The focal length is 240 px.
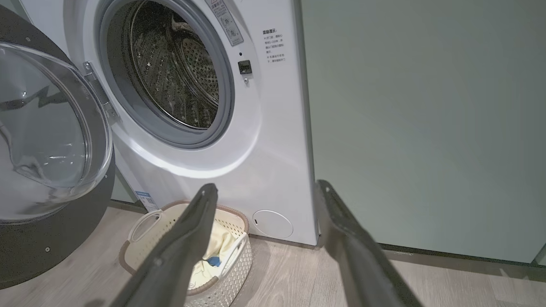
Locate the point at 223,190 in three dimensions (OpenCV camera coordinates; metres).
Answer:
(-0.128, 0.097, 0.599)

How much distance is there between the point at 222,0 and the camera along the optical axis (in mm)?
361

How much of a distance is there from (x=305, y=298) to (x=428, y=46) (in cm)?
53.8

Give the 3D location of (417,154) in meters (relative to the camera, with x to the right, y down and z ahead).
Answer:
(0.236, 0.002, 0.386)

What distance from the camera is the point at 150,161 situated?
634 millimetres

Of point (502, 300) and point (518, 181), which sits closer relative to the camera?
point (518, 181)

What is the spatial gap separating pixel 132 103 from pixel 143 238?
35.2 centimetres

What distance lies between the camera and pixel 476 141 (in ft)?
1.142

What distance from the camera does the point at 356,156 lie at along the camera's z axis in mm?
423

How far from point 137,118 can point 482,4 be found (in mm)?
670

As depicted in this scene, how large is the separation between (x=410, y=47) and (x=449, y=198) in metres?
0.277

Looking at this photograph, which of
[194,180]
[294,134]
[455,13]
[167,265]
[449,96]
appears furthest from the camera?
[194,180]

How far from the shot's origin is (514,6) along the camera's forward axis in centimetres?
25.4

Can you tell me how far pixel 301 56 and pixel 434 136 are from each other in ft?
0.783

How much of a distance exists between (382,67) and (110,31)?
1.699 feet

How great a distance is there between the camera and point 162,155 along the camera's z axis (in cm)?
62.8

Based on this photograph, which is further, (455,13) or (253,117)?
(253,117)

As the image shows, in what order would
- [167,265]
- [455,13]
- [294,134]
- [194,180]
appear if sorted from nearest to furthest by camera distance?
[167,265]
[455,13]
[294,134]
[194,180]

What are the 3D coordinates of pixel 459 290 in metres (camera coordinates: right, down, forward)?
(0.407, 0.300, 0.498)

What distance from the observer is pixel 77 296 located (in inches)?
24.55

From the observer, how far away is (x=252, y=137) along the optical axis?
1.604 feet

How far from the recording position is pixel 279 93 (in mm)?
401

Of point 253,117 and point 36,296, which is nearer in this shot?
point 253,117
